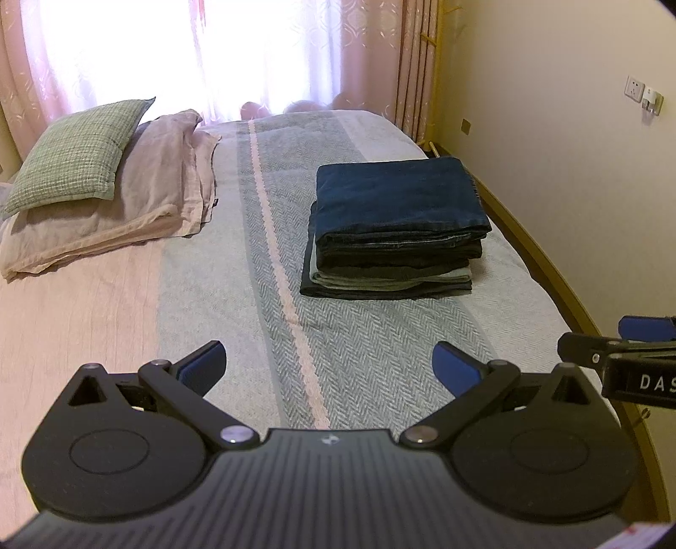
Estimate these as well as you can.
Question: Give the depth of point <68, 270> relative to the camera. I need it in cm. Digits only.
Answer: 64.0

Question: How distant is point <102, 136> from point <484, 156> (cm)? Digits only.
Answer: 192.4

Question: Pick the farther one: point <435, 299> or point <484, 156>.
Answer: point <484, 156>

